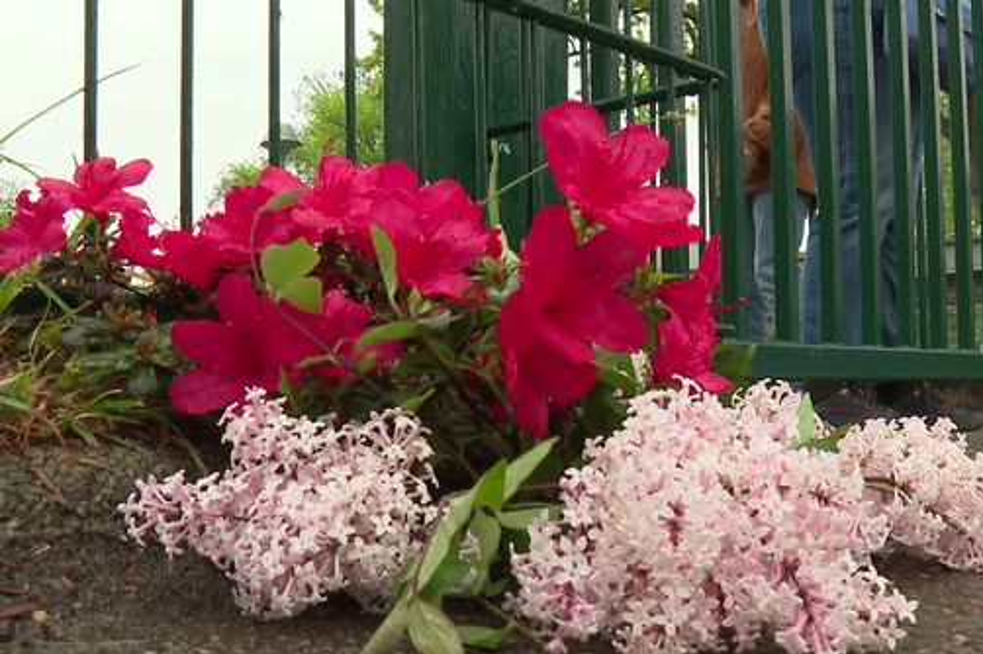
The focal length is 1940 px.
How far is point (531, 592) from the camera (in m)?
0.582
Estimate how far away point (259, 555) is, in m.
0.607
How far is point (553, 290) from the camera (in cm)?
60.5
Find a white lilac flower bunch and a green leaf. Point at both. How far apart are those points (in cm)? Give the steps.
White lilac flower bunch: pixel (713, 537), depth ≈ 56.5 cm
Green leaf: pixel (484, 549), depth ≈ 57.1 cm
Difference across the image ≈ 6.7 cm
Depth difference = 57.1 − 56.5 = 0.6 cm
Total distance = √(difference across the image² + depth difference²) = √(6.7² + 0.6²) = 6.7 cm
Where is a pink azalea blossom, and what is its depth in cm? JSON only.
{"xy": [564, 316], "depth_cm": 61.1}
